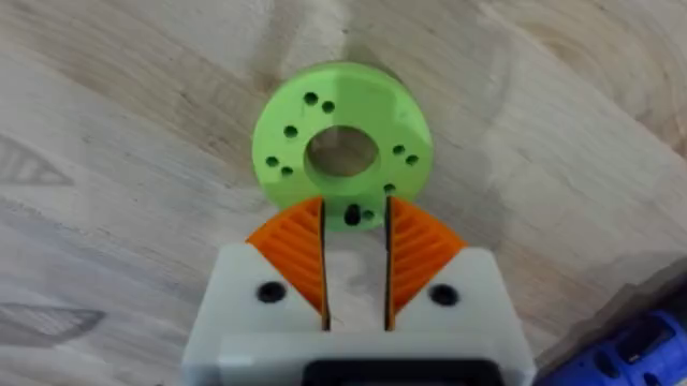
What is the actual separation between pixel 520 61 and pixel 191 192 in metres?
0.186

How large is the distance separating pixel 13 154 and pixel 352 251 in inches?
7.73

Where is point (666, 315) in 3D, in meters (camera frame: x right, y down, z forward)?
(0.197, 0.080, 0.242)

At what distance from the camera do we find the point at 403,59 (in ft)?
0.609

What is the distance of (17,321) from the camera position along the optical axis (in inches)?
11.01

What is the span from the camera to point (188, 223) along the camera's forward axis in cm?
23.5

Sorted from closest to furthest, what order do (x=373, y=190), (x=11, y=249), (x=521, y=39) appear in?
(x=521, y=39), (x=373, y=190), (x=11, y=249)

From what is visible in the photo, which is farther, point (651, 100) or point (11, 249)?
point (11, 249)

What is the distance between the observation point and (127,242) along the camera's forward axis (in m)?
0.243

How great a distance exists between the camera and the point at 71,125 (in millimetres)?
204

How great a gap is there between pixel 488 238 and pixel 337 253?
9.3 centimetres

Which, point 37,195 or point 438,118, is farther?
point 37,195

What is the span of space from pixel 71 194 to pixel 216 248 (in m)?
0.087

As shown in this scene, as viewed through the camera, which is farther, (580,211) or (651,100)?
(580,211)

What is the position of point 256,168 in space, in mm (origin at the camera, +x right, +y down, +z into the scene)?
(-46, -9, 195)

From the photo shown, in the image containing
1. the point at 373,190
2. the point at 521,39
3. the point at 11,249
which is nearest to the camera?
the point at 521,39

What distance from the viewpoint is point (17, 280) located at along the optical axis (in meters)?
0.260

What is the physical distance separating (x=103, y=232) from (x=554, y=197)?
268 millimetres

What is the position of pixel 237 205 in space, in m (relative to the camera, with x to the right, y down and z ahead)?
(-0.064, 0.011, 0.228)

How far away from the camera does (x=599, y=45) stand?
18.2 cm

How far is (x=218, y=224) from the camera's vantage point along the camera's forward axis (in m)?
0.235

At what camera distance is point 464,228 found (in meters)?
0.235
